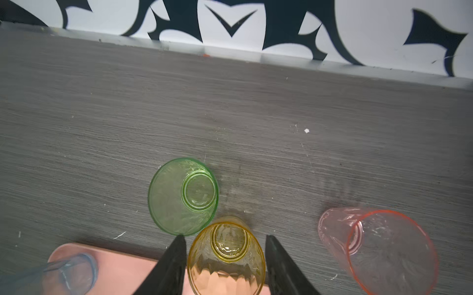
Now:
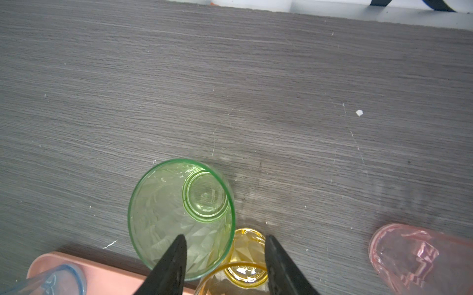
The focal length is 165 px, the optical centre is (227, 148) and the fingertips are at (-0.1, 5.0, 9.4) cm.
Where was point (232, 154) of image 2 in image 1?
[219, 161]
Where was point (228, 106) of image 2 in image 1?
[216, 126]
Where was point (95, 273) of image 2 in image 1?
[106, 260]
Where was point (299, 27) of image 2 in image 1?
[265, 73]
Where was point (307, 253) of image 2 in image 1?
[274, 233]
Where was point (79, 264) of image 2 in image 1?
[92, 252]
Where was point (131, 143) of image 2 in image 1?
[141, 153]
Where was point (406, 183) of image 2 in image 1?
[340, 178]
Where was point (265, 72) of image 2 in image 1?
[242, 103]
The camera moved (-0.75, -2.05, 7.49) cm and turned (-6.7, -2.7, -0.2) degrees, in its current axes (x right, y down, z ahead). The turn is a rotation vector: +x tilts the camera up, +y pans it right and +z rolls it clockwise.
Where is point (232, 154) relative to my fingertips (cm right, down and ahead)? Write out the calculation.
Match in image 1: (219, 161)
Lens distortion: small, but non-square pixels can throw off triangulation
Estimated depth ≈ 21.2 cm
Right of the camera = (x − centre x) × depth ÷ focal length = (232 − 227) × 21.2 ÷ 165 = 0.6 cm
Down from the camera = (y − centre y) × depth ÷ focal length = (154 − 148) × 21.2 ÷ 165 = 0.8 cm
From the fingertips = (right, down, depth) − fingertips = (0.6, 0.8, 21.2) − (-0.1, 5.0, 9.4) = (0.7, -4.2, 11.8) cm
Between the fingers? no
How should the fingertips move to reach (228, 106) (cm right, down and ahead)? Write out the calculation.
Match in image 1: (216, 126)
Lens distortion: small
Corrected for the turn = (216, 126) rotated by (6.7, 2.7, 0.2) degrees = (224, 106)
Shift in x = 224 − 228 = -4 px, too small to triangulate
Estimated depth ≈ 21.6 cm
Right of the camera ≈ 0.2 cm
Down from the camera ≈ -5.1 cm
From the fingertips = (right, down, depth) − fingertips = (0.2, -5.1, 21.6) − (-0.1, 5.0, 9.4) = (0.3, -10.1, 12.2) cm
Between the fingers? no
